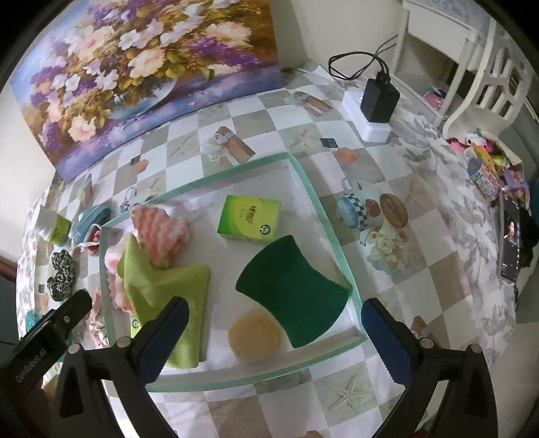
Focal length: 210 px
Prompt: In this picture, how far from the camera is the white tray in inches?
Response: 10.1

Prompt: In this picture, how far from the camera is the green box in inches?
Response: 8.4

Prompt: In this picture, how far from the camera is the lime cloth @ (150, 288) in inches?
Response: 6.4

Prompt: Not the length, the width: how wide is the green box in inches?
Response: 2.4

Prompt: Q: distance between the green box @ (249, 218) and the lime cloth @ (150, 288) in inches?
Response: 4.8

